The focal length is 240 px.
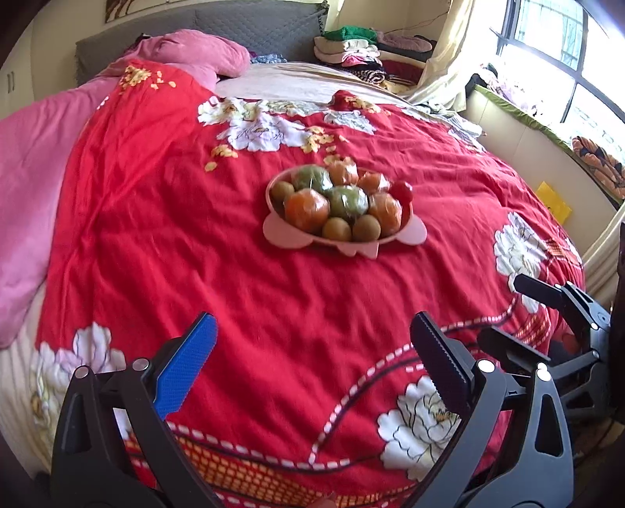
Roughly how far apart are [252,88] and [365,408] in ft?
2.842

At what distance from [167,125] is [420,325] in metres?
0.416

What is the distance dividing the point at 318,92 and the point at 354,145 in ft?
1.630

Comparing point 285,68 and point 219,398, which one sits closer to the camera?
point 219,398

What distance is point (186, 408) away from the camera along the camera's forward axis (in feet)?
0.354

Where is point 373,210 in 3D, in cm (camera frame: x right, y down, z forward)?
(5.7, -3.7, 21.8)

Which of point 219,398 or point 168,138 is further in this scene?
point 168,138

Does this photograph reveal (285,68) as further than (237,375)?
Yes

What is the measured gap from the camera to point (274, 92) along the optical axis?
62.5 cm

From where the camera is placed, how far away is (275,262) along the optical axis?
19.6 centimetres

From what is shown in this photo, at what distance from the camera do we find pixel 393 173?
306 millimetres

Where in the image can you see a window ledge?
(547, 129)

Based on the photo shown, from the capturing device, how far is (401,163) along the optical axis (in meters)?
0.330

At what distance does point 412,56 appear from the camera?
129.5 centimetres

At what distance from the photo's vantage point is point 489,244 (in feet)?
0.750

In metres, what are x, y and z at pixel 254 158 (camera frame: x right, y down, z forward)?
(-0.075, -0.118, 0.289)

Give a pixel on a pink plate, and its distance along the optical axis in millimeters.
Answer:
(344, 240), 207 millimeters

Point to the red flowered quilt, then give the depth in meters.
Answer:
(234, 273), 0.185 meters

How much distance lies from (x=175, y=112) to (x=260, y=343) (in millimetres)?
388

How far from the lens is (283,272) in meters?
0.192
